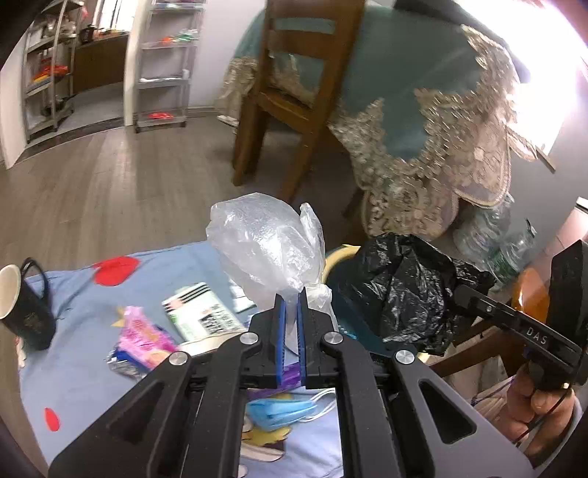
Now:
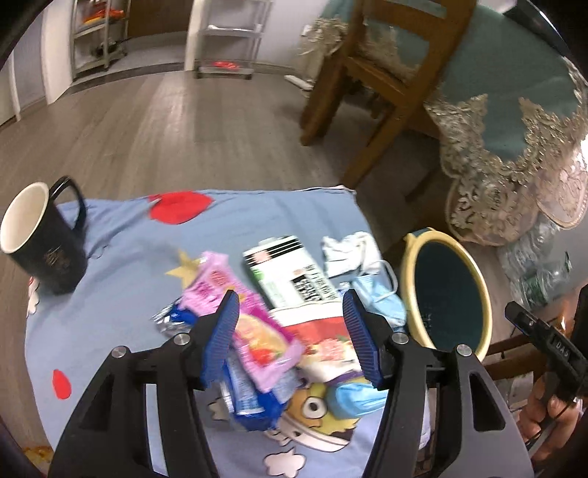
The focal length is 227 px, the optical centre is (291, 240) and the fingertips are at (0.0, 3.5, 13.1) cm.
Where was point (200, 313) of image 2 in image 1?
[131, 352]
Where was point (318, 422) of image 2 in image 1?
[247, 435]
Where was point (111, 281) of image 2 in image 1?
[75, 335]
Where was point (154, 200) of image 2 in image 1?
[97, 267]
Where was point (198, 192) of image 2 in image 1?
[129, 256]
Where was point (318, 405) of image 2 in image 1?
[245, 420]
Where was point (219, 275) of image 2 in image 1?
[138, 323]
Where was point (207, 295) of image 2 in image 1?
[134, 338]
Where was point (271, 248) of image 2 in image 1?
[183, 295]
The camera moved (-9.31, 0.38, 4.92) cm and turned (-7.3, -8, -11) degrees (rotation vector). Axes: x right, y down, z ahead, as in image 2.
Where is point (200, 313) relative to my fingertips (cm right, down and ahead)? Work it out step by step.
Same point in image 1: (131, 352)
Lens distortion: too large to triangulate
Depth by eye: about 17.2 cm
Right of the camera: about -7.6 cm
Down from the camera: about 6.1 cm
From the fingertips = (right, down, depth) - fingertips = (-7.6, 6.1, 17.2) - (0.0, 3.5, 13.1) = (-7.6, 2.6, 4.1) cm
Between the fingers? no
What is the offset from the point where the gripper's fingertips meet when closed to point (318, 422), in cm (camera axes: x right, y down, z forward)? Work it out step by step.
Same point in image 1: (247, 435)
Lens distortion: too large to triangulate
Depth by eye: about 18.3 cm
Right of the camera: about 2.9 cm
Down from the camera: about 19.4 cm
From the fingertips = (right, down, depth) - fingertips = (2.9, 19.4, 18.3) - (0.0, 3.5, 13.1) = (2.9, 15.9, 5.2) cm
Between the fingers? no
